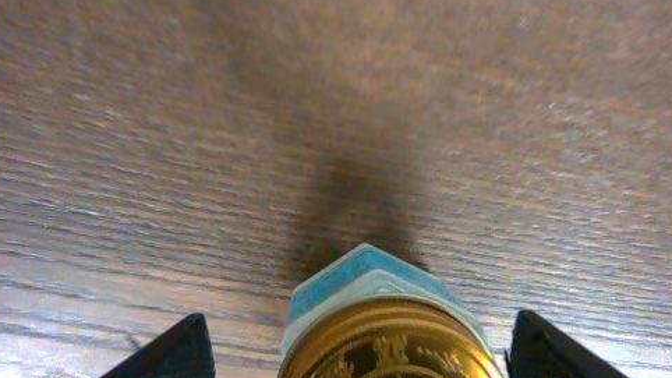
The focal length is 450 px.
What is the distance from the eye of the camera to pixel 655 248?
124 millimetres

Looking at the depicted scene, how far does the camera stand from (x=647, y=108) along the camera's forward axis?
0.396 feet

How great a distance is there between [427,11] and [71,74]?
0.304ft

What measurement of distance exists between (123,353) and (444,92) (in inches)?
4.29

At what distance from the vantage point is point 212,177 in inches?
4.72

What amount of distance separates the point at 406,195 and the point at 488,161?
0.081 feet

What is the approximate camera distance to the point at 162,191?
0.12 m

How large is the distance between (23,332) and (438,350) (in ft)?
0.35

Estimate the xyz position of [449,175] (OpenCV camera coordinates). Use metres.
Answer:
(0.031, -0.004, 0.121)

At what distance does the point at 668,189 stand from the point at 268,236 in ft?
0.37

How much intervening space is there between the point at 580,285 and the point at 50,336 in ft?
0.47

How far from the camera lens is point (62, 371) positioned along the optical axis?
0.12 metres

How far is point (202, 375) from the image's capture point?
0.306 feet

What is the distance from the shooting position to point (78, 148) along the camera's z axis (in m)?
0.12

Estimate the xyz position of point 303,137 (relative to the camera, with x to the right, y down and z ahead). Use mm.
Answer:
(-8, -14, 120)

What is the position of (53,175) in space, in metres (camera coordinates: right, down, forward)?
(-0.072, -0.004, 0.119)

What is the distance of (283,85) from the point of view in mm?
119

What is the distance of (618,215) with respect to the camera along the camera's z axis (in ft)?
0.40
